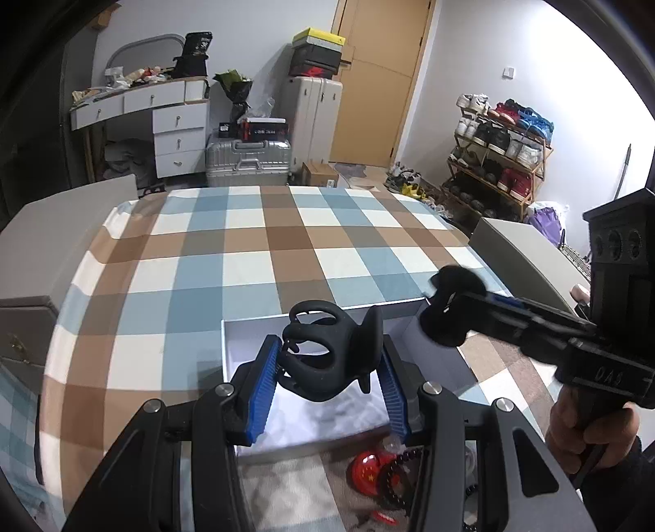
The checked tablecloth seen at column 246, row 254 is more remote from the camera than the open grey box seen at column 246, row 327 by fifteen centimetres.
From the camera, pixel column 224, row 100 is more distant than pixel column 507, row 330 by one hundred twenty-six centimetres.
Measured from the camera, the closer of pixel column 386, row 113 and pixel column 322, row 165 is pixel column 322, row 165.
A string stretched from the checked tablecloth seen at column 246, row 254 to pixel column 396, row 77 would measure two hundred thirty-six centimetres.
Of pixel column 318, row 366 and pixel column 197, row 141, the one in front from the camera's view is pixel column 318, row 366.
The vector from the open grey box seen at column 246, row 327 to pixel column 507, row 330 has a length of seventeen centimetres.
